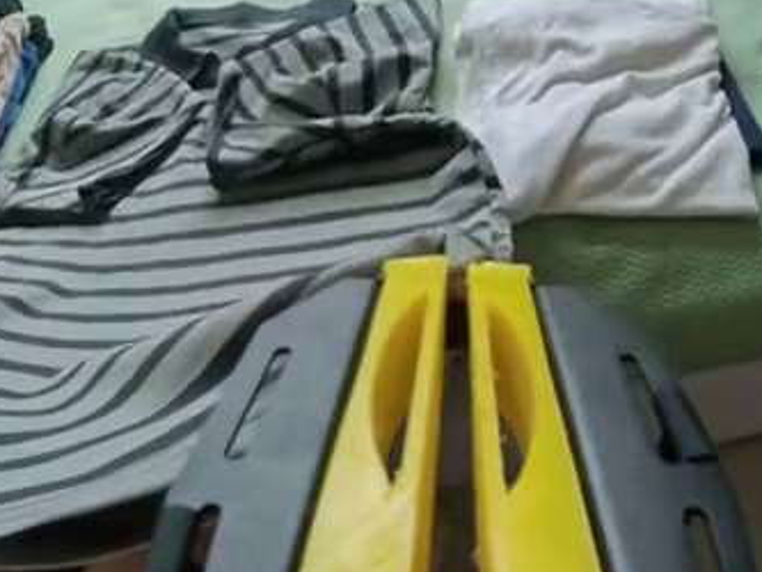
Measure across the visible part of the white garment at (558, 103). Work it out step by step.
Real size ≈ 25.9 cm
Edges: (459, 105), (727, 100)
Size in pixels = sqrt((727 - 459)^2 + (105 - 100)^2) = 268 px
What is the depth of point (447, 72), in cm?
64.6
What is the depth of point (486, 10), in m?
0.64
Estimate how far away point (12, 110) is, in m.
0.67
